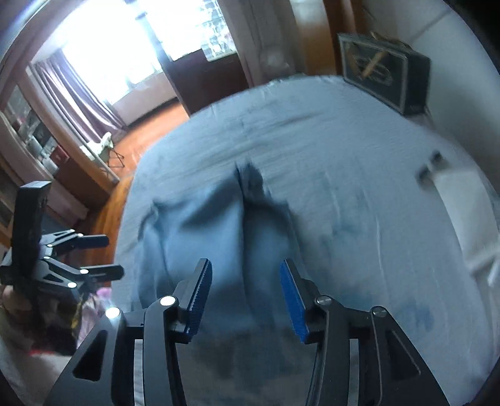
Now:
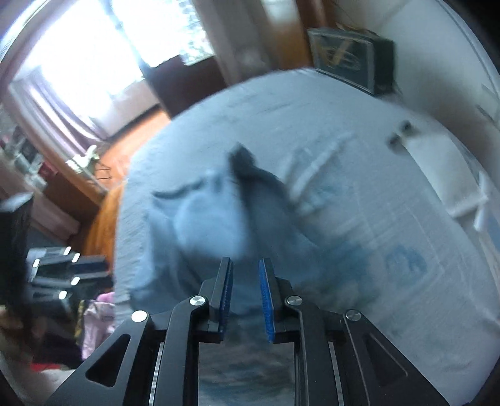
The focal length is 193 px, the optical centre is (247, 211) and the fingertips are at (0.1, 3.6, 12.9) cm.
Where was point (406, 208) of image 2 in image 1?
[425, 257]
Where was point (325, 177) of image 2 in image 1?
[345, 212]
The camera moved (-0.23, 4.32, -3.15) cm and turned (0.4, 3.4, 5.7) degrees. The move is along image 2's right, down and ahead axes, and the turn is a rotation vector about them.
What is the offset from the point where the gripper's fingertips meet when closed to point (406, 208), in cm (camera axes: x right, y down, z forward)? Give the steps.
Same point in image 1: (425, 257)
Lens distortion: too large to triangulate
Depth ≈ 20.6 cm
Right of the camera ≈ 22.8 cm
Down from the camera ≈ -0.5 cm
Offset = (right, down, depth) - fingertips = (22.8, -0.5, 20.6) - (0.1, 3.6, 12.9) = (22.7, -4.1, 7.7) cm
Between the fingers? no
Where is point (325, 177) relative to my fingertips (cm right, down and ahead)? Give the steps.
Same point in image 1: (345, 212)
Lens distortion: too large to triangulate
Depth ≈ 27.6 cm
Right of the camera ≈ 12.1 cm
Down from the camera ≈ -5.3 cm
Offset = (right, down, depth) - fingertips = (12.1, -5.3, 27.6) - (0.1, 3.6, 12.9) = (12.0, -8.9, 14.7) cm
Between the fingers? no
